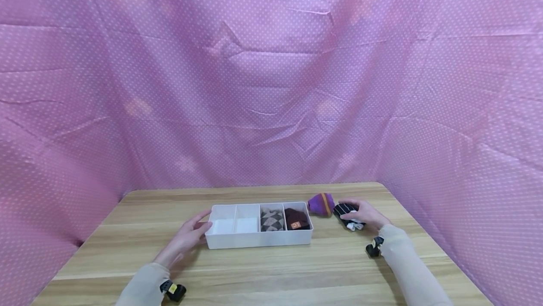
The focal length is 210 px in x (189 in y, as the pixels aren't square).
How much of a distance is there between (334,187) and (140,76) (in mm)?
774

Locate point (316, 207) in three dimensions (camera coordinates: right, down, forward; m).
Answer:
(0.148, 0.196, 0.667)

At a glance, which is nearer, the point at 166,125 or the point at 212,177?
the point at 166,125

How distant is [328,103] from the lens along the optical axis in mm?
690

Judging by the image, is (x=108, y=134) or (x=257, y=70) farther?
(x=108, y=134)

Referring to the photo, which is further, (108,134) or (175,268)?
(108,134)

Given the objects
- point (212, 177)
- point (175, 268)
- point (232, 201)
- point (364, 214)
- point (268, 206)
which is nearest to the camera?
point (175, 268)

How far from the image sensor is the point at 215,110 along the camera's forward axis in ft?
2.232

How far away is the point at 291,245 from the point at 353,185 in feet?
1.310

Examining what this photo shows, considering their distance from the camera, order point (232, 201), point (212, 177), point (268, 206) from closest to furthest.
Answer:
point (268, 206) < point (232, 201) < point (212, 177)

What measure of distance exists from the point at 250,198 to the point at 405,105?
2.113 feet

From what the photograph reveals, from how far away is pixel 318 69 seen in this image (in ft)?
2.027

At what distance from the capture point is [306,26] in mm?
544

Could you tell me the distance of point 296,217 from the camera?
1.964ft

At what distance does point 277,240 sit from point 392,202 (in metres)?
0.459

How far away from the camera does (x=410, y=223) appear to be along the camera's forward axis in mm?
652

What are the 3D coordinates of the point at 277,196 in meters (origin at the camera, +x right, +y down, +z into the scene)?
(0.024, 0.176, 0.753)

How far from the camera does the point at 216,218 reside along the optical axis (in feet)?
2.159

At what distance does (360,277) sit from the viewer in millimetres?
500

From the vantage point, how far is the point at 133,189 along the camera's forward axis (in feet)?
2.640

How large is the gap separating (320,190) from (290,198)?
0.466ft

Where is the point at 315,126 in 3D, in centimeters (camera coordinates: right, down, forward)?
(15.5, -10.5, 72.3)

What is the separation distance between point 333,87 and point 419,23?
0.294m
